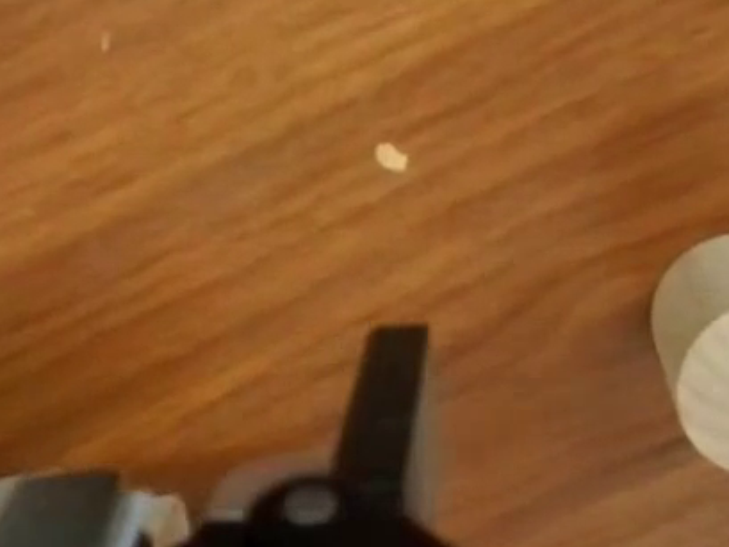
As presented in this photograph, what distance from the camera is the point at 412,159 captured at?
0.693 feet

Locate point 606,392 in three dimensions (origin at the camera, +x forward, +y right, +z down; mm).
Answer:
(221, 41, 21)

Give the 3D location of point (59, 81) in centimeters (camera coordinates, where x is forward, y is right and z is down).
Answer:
(21.3, -4.7, -3.0)

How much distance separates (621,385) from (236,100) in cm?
7.9

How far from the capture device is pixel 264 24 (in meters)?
0.21

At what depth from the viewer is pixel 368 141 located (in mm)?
211

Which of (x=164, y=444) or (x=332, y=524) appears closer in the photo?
(x=332, y=524)

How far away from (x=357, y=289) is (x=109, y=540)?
113mm

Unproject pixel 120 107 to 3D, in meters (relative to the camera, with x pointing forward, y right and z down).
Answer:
(0.214, -0.038, -0.026)

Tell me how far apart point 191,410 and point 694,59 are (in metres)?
0.10

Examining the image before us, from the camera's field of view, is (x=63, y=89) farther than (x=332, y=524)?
Yes

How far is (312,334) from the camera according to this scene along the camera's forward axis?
0.22m

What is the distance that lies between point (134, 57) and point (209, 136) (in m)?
0.02

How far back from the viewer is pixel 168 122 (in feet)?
0.70

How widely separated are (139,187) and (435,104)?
0.05 m

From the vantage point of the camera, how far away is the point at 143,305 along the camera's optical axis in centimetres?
22.5

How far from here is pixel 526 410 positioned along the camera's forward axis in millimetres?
224

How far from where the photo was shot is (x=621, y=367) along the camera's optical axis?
0.719 ft

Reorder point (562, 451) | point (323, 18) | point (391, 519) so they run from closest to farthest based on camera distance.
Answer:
point (391, 519)
point (323, 18)
point (562, 451)

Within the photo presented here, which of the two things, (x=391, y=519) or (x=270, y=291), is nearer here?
(x=391, y=519)

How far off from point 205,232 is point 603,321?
0.07m

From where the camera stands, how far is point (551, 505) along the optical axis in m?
0.23

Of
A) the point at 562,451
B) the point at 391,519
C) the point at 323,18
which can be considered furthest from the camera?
the point at 562,451
